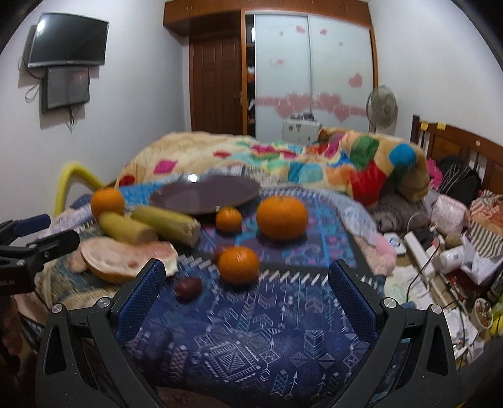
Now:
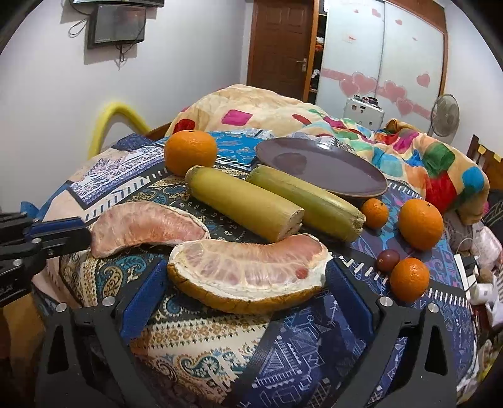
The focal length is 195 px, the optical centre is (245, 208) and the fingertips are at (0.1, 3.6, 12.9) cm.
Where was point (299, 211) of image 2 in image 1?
[146, 228]
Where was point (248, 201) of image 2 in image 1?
[122, 228]
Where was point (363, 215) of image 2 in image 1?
[193, 223]
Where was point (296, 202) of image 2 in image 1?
[152, 224]
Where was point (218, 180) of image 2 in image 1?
[112, 219]
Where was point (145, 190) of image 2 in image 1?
[80, 234]
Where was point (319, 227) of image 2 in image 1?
[167, 237]
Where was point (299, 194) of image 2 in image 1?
[154, 218]
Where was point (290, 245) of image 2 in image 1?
[143, 248]
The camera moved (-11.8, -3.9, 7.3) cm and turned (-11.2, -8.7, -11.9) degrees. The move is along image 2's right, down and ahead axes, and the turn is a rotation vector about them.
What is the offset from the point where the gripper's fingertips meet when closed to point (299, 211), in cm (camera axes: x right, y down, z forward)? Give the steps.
Same point in image 1: (146, 228)
Lens distortion: too large to triangulate
Estimated depth ≈ 13.8 cm
Right of the camera = (x − centre x) × depth / focal length = (299 − 245) × 13.8 / 195 = 3.8 cm
Down from the camera = (y − centre y) × depth / focal length = (211 − 208) × 13.8 / 195 = 0.2 cm
From the fingertips = (right, down, depth) − fingertips = (3.8, 0.2, 13.8) − (0.1, 3.6, 12.9) = (3.7, -3.4, 0.9) cm
Between the fingers? no
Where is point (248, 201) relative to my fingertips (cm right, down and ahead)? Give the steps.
Same point in image 1: (122, 228)
Lens distortion: too large to triangulate
Estimated depth ≈ 14.7 cm
Right of the camera = (x − centre x) × depth / focal length = (248 − 245) × 14.7 / 195 = 0.2 cm
Down from the camera = (y − centre y) × depth / focal length = (201 − 208) × 14.7 / 195 = -0.5 cm
From the fingertips = (right, down, depth) − fingertips = (0.2, -0.5, 14.7) − (0.1, 3.6, 12.9) = (0.1, -4.1, 1.8) cm
Between the fingers? no
